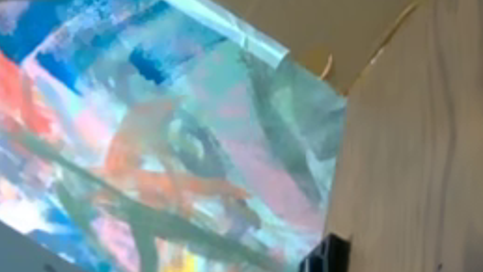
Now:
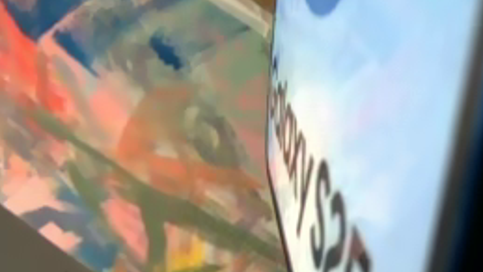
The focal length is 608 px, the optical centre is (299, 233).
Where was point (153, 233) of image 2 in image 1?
[145, 249]
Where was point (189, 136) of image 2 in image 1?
[174, 149]
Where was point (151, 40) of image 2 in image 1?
[132, 56]
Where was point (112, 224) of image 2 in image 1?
[103, 242]
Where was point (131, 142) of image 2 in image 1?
[117, 159]
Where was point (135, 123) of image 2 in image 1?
[120, 140]
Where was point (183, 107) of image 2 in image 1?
[167, 120]
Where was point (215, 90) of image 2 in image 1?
[197, 101]
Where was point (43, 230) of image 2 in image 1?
hidden
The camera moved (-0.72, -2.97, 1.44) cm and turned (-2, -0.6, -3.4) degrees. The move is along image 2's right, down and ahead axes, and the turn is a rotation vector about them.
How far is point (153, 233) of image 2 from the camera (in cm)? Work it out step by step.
Match in image 1: (145, 249)
Lens distortion: small
With the camera's turn undone = (145, 249) rotated by (2, 0.6, 3.4) degrees = (152, 219)
Parallax in y = 219 - 233 = -14 px
Pixels from centre = 219 - 233 = -14 px
Depth = (focal length * move down - pixels from centre * move ahead) / parallax = (608 * (-2.97) - (-14) * 1.44) / (-14) = (-1805.76 - (-20.16)) / (-14) = -1785.6 / (-14) = 127.5 cm
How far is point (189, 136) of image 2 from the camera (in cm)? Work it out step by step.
Match in image 1: (174, 149)
Lens distortion: small
With the camera's turn undone = (174, 149) rotated by (2, 0.6, 3.4) degrees = (186, 120)
Parallax in y = 120 - 136 = -16 px
Pixels from centre = 120 - 233 = -113 px
Depth = (focal length * move down - pixels from centre * move ahead) / parallax = (608 * (-2.97) - (-113) * 1.44) / (-16) = (-1805.76 - (-162.72)) / (-16) = -1643.04 / (-16) = 102.7 cm
